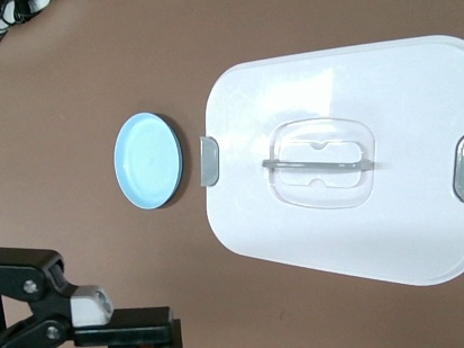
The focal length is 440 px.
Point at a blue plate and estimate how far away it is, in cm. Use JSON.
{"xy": [148, 160], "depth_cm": 84.1}
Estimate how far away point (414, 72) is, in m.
0.407
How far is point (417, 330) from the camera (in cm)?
58.9
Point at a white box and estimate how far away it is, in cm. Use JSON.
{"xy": [352, 166], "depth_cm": 45.6}
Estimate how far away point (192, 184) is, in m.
0.801
